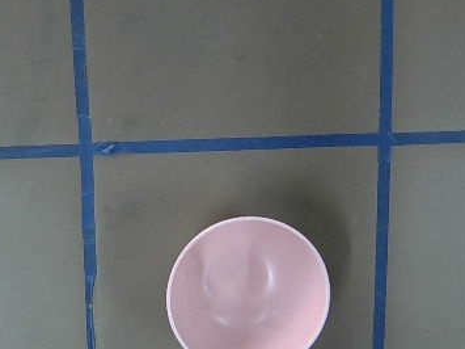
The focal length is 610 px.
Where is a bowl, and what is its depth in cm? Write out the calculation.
Position in the image: (249, 293)
Edge pixels: (167, 296), (329, 296)
Span in the image = 329 - 167 = 162 px
Physical span ≈ 11.9 cm
Depth = focal length × physical span / span in the image = 610 × 11.9 / 162 = 44.8 cm
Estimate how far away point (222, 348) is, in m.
0.468
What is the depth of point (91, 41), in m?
0.458
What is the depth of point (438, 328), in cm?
50.8
